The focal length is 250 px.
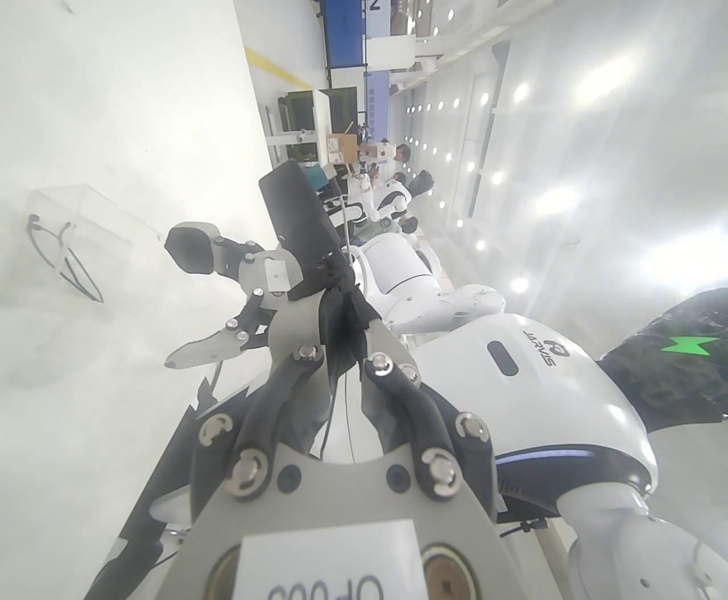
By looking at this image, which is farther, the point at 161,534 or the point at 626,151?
the point at 626,151

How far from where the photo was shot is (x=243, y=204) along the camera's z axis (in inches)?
22.09

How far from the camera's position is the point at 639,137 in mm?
2894

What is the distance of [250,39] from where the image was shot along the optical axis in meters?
2.12

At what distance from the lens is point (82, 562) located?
22.7 cm

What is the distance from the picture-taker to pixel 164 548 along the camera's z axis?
713 mm

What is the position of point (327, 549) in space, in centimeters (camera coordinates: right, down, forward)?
(-0.4, 4.8, 4.8)

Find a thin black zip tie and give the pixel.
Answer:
(63,250)

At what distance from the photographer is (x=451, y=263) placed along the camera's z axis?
19.568ft

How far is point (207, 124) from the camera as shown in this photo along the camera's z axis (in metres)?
0.44

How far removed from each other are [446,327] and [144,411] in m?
0.57

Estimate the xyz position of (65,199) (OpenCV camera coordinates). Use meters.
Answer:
(-0.253, -0.087, 0.225)

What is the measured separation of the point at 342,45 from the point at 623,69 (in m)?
4.05

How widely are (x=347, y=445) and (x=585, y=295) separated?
15.251 ft

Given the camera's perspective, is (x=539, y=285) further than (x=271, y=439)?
Yes

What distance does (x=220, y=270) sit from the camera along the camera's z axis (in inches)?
9.67

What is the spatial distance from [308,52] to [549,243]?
4809 mm

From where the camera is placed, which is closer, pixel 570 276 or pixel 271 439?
pixel 271 439
